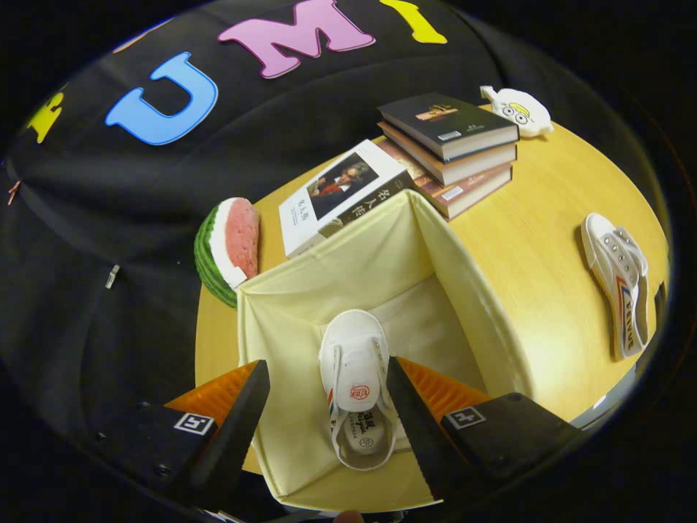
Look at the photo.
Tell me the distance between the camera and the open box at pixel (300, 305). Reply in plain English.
The open box at pixel (300, 305) sits about 293 millimeters away.
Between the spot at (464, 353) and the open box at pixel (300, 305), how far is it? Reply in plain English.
Close to 223 millimeters.
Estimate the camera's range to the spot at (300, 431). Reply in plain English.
Somewhere near 193 millimeters.
